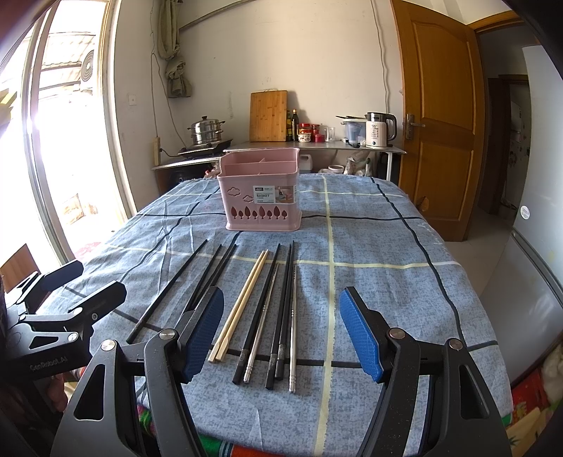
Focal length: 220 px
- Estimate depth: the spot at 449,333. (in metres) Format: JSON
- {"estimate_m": 0.173}
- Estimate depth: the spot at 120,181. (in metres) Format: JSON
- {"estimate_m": 1.247}
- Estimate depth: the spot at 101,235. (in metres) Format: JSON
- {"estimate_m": 1.966}
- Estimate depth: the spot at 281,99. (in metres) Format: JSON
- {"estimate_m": 1.479}
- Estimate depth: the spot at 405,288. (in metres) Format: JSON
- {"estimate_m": 0.251}
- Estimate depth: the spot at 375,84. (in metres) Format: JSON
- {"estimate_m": 1.309}
